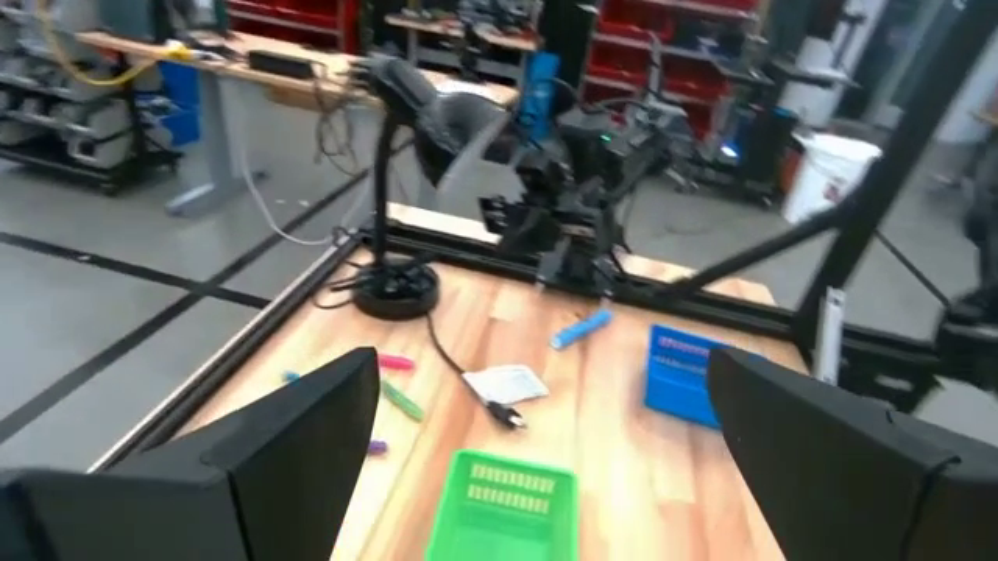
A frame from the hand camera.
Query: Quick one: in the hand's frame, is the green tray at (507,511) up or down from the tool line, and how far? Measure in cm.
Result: down 30.8 centimetres
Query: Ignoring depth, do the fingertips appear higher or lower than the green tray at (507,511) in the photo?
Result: higher
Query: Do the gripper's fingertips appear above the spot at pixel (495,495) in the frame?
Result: yes
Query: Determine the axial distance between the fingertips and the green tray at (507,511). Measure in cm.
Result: 27.7 centimetres
